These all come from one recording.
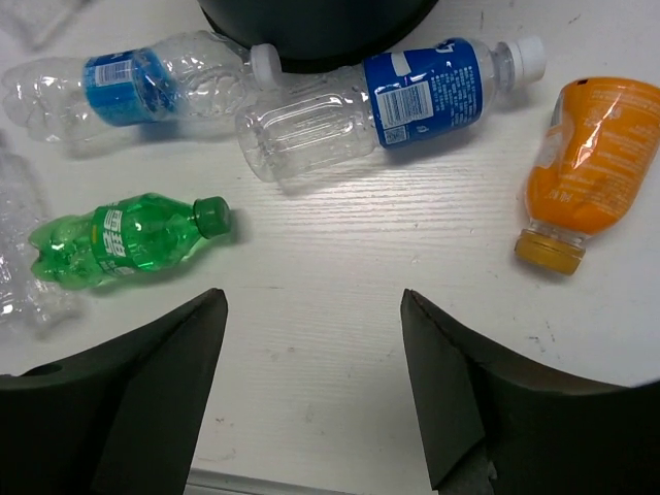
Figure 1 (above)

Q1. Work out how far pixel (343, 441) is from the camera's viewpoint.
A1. 0.312 meters

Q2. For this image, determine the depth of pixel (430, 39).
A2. 0.315 meters

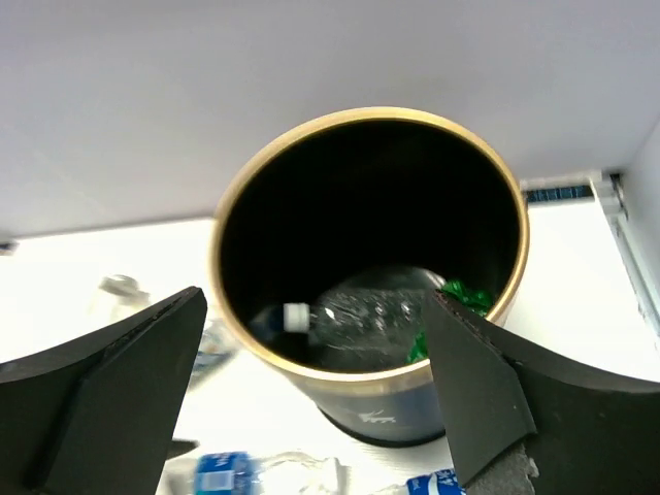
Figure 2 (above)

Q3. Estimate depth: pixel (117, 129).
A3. 0.527 meters

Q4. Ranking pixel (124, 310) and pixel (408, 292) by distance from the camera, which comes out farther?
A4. pixel (124, 310)

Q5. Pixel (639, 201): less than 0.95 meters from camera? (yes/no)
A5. yes

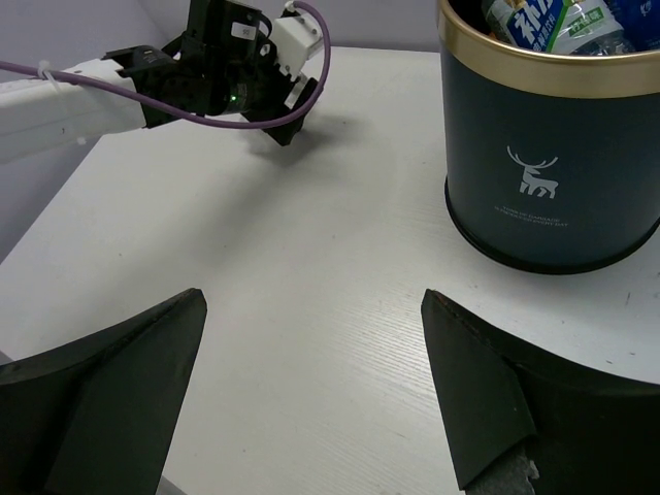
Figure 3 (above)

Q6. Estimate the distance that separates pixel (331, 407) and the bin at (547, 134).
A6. 0.329 meters

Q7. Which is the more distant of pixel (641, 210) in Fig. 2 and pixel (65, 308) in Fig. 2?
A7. pixel (65, 308) in Fig. 2

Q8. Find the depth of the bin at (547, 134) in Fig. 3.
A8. 0.274 meters

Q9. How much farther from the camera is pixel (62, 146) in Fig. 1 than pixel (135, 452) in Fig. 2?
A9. 0.284 meters

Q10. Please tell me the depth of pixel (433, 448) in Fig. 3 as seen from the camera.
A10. 0.388 meters

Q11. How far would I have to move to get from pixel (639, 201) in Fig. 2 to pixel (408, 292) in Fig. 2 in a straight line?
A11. 0.352 meters

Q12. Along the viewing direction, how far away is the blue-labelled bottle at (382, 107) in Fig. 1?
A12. 0.259 meters

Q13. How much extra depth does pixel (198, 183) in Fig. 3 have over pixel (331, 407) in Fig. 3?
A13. 0.226 meters

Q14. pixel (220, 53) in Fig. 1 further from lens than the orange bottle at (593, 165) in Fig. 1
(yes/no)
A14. yes

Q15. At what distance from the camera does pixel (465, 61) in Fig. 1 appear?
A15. 0.248 meters

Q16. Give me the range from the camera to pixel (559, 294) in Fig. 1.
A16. 0.285 meters

